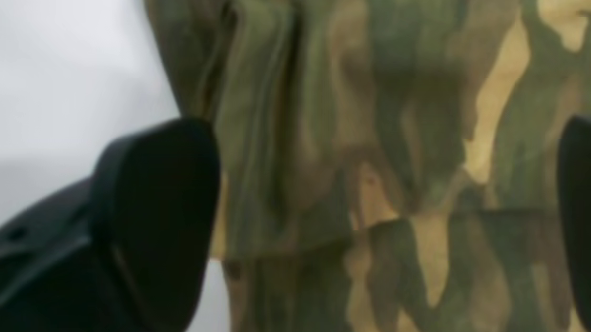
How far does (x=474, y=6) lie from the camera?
0.148 m

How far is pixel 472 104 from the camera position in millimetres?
156

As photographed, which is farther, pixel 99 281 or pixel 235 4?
pixel 235 4

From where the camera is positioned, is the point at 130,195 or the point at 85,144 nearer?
the point at 130,195

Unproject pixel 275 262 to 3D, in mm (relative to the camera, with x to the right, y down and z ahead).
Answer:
(-6, 32, 175)

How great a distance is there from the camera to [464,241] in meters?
0.163

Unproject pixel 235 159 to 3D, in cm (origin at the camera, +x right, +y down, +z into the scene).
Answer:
(-1.6, -0.2, 15.4)

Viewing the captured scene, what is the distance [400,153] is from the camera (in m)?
0.163

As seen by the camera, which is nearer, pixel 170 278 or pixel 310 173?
pixel 170 278

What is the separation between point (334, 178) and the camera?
6.39 inches

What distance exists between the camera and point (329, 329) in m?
0.170

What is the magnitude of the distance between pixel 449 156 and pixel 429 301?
4.8 centimetres

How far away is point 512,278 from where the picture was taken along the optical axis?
16.0 cm

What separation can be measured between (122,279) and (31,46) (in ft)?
0.482

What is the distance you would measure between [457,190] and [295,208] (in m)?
0.052

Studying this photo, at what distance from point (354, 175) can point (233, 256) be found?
4.4 centimetres

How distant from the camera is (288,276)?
6.86 inches

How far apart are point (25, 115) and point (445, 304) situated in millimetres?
159

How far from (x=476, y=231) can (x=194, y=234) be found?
0.100 meters

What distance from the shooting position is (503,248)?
0.525 ft

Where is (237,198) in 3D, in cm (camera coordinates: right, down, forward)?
(-1.5, 0.9, 15.4)
